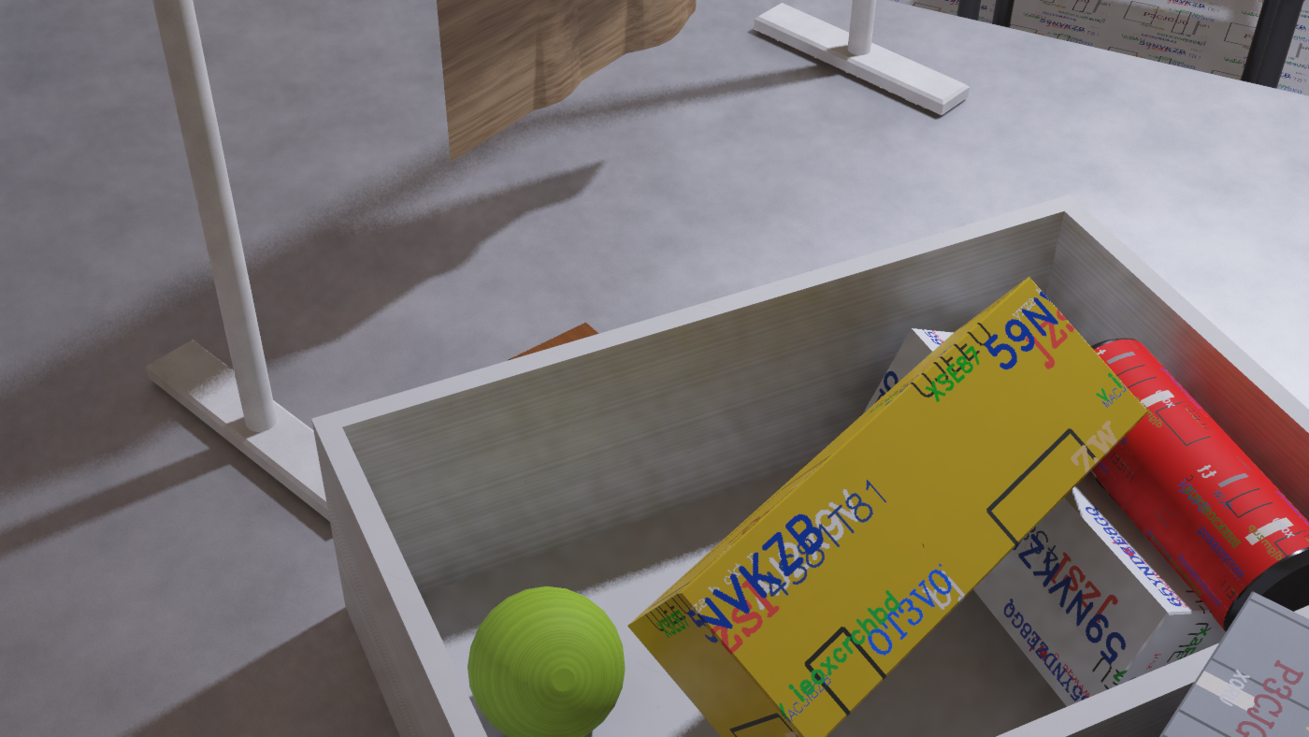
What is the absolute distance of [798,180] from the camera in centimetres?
100.3

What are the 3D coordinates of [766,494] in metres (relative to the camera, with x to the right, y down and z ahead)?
(0.055, 0.062, 0.799)

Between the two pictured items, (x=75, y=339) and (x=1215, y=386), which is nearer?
(x=1215, y=386)

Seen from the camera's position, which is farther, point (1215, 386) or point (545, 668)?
point (1215, 386)

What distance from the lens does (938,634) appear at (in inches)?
28.93

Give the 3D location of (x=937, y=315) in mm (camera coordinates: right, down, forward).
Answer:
(138, -26, 787)

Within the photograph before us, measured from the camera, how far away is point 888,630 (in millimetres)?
584

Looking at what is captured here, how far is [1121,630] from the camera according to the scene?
2.134 ft

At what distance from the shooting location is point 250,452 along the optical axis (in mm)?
811

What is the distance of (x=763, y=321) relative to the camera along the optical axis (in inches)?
28.94

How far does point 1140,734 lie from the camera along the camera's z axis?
0.580m

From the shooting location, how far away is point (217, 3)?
115.9cm

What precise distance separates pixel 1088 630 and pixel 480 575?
0.277 meters

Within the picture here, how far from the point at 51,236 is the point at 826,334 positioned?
0.481 m

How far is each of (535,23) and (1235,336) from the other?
0.421 m

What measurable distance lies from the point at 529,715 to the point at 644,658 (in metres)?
0.086

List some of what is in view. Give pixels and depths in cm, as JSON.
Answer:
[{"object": "box", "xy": [890, 525], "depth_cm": 59.8}]

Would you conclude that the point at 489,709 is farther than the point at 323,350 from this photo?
No
